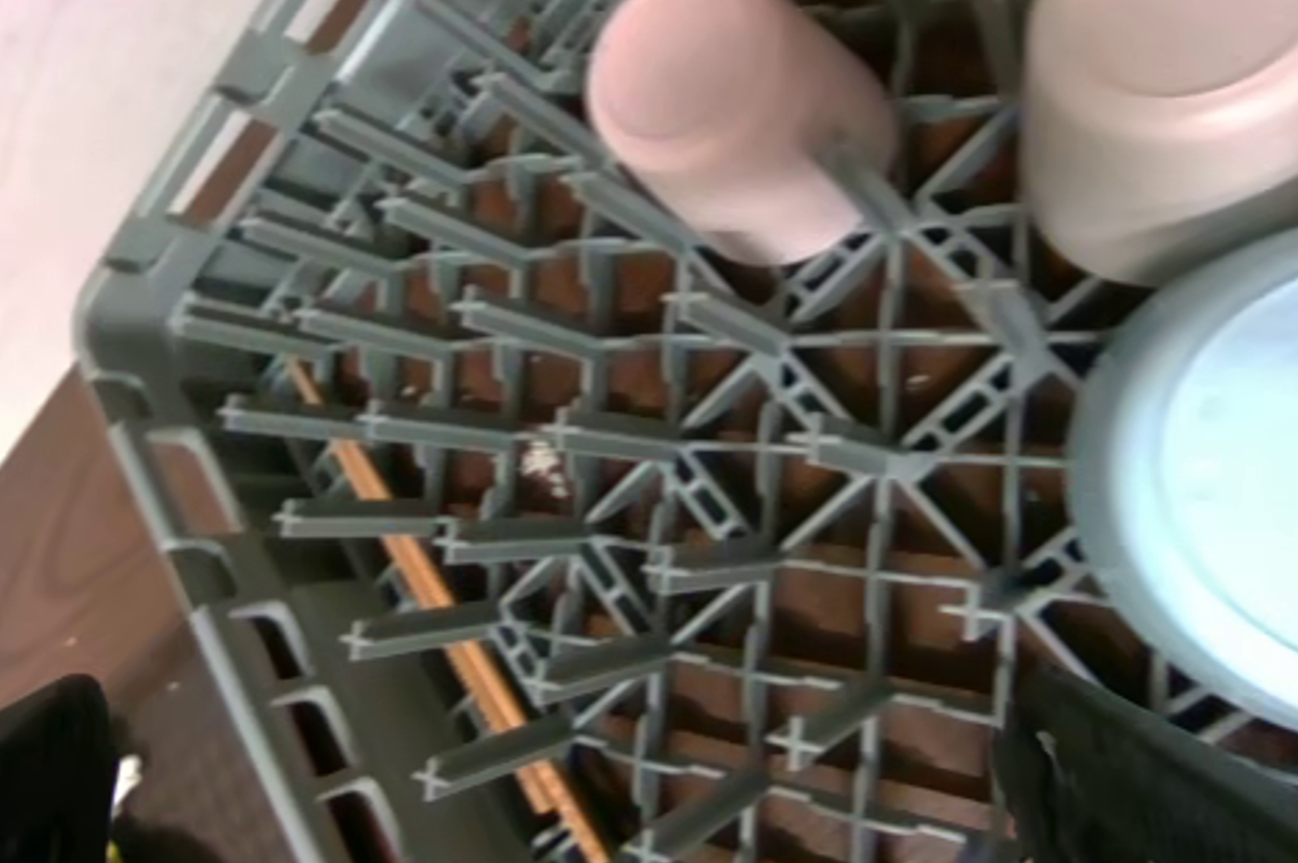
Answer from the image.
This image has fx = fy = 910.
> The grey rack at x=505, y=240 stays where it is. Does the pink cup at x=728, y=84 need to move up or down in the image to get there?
down
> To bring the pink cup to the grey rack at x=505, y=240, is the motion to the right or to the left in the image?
left
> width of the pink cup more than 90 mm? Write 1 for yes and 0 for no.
0
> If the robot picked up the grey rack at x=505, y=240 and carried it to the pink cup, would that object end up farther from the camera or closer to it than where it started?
closer
